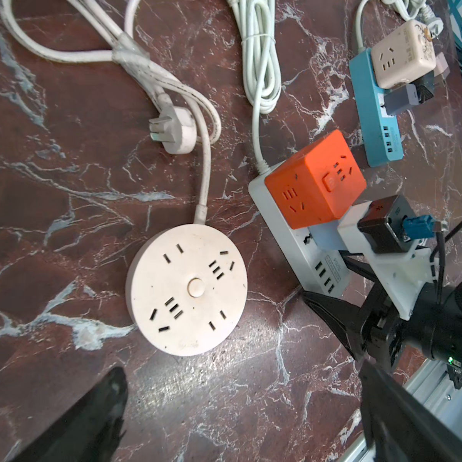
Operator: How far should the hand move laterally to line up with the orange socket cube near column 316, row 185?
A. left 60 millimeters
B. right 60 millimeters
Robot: B. right 60 millimeters
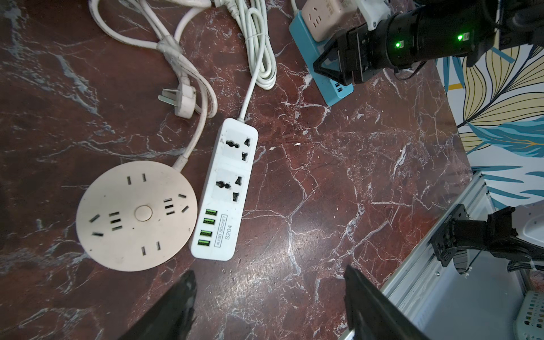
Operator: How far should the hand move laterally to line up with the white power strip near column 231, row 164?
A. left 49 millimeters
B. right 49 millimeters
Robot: A. left 49 millimeters
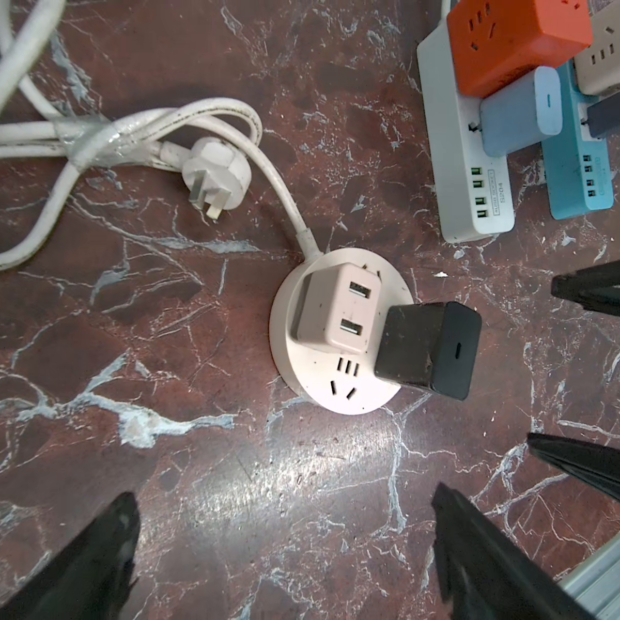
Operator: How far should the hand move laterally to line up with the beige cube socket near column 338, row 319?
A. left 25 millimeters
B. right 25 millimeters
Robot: B. right 25 millimeters
